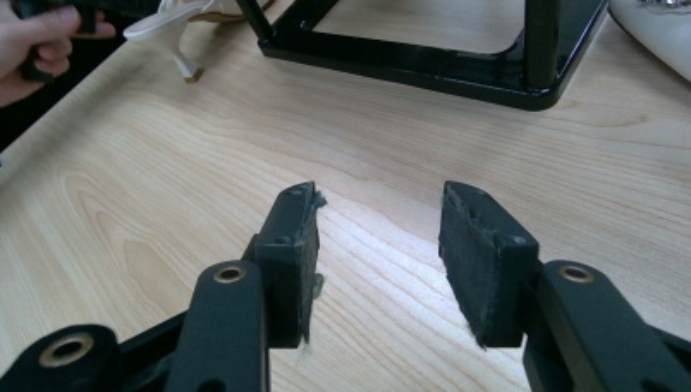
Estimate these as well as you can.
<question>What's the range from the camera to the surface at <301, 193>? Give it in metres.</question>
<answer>About 0.097 metres</answer>
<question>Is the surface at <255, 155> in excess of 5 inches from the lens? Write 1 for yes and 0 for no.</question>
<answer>1</answer>
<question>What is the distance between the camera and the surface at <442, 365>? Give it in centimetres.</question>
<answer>About 16.5 centimetres</answer>
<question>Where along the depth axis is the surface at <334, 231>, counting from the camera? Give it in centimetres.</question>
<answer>About 22.4 centimetres</answer>
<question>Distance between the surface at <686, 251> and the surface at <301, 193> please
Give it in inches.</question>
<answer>About 6.5 inches</answer>
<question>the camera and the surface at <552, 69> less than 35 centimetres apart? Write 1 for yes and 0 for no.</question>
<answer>1</answer>
